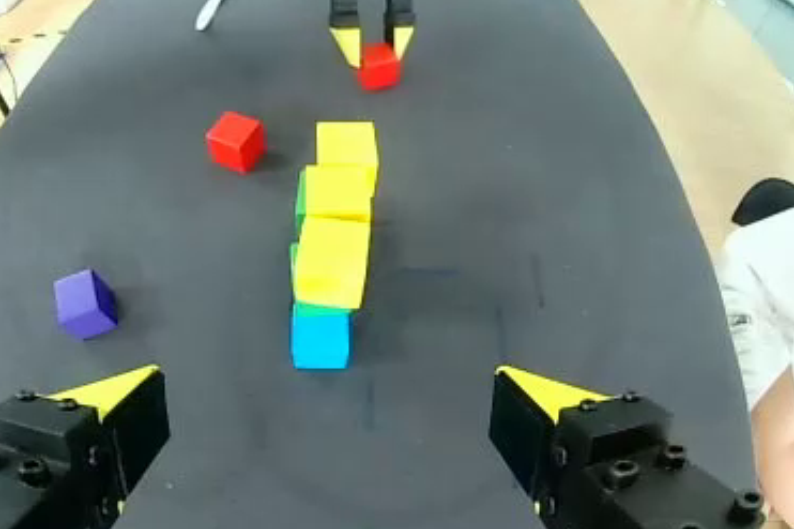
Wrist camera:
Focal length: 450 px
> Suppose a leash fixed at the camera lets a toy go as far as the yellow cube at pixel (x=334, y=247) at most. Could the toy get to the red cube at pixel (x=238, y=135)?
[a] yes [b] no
[b]
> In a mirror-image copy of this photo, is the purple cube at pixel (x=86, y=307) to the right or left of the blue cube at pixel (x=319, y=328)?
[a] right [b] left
[a]
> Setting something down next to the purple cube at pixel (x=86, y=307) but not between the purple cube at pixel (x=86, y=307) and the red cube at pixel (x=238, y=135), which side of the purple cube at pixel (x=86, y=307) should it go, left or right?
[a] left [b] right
[a]
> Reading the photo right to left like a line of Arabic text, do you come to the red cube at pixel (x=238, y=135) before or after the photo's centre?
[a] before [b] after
[b]
